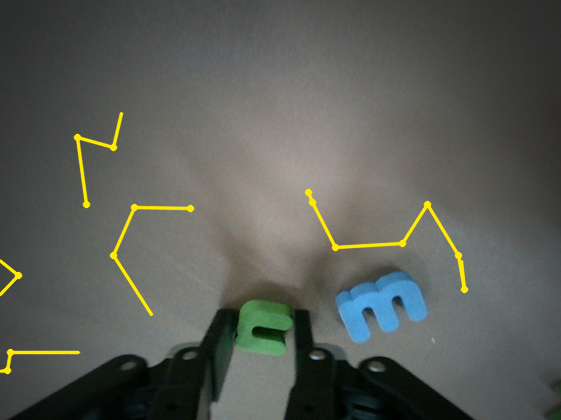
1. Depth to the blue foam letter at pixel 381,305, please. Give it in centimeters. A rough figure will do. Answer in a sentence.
Along the camera's viewing axis, the blue foam letter at pixel 381,305 is 14cm out.
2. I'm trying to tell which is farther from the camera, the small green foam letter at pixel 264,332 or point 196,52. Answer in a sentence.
Between the small green foam letter at pixel 264,332 and point 196,52, the one lying at greater depth is the small green foam letter at pixel 264,332.
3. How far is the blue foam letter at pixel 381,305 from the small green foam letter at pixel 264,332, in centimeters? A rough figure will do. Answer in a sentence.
The blue foam letter at pixel 381,305 and the small green foam letter at pixel 264,332 sit about 5cm from each other.
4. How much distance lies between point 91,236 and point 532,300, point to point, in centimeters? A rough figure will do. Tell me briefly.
Straight-line distance, point 91,236 to point 532,300: 20cm.
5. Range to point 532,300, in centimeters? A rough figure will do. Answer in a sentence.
The camera sees point 532,300 at a depth of 15cm.
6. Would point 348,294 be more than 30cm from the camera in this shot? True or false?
false
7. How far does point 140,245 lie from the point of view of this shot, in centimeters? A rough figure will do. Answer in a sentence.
From the lens, point 140,245 is about 14cm away.
